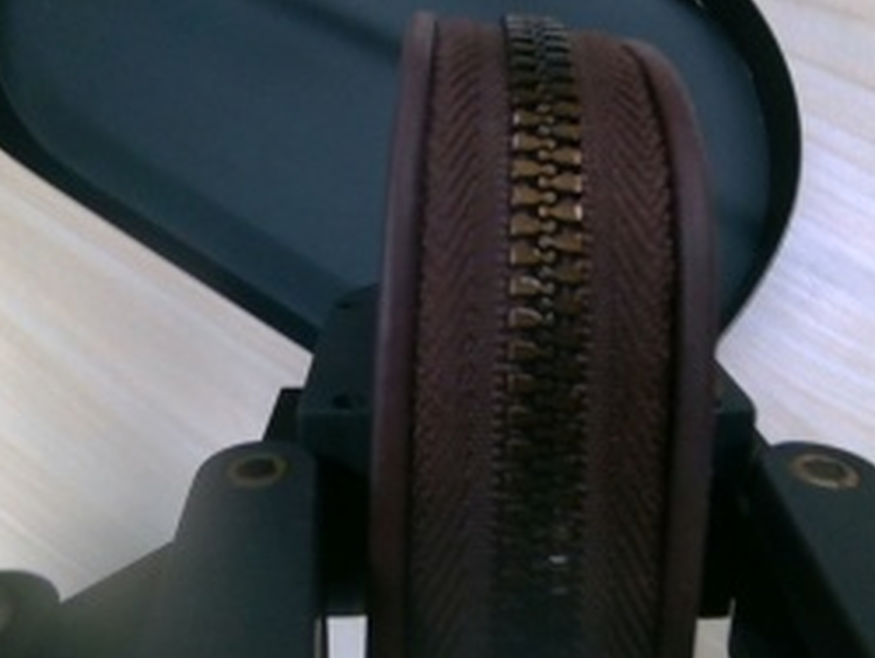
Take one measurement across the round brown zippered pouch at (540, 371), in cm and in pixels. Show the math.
Real span ≈ 2.9 cm
Opposite edges: (380, 365), (712, 378)
Span in the image = sqrt((712 - 380)^2 + (378 - 365)^2) = 332 px
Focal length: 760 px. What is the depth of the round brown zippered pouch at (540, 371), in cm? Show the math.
Depth = focal length * real span / span in the image = 760 * 2.9 / 332 = 6.6 cm
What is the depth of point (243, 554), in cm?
6.3
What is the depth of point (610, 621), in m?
0.07
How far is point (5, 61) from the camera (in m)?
0.28
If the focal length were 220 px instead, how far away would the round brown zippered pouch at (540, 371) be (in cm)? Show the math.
Depth = focal length * real span / span in the image = 220 * 2.9 / 332 = 1.9 cm
